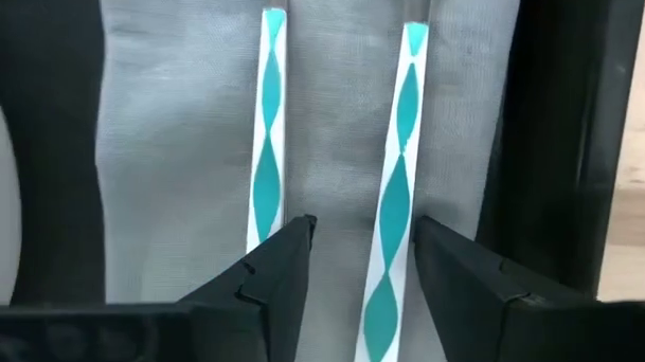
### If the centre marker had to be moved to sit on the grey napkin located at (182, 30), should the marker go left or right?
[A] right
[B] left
B

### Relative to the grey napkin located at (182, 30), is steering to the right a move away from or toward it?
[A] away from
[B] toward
A

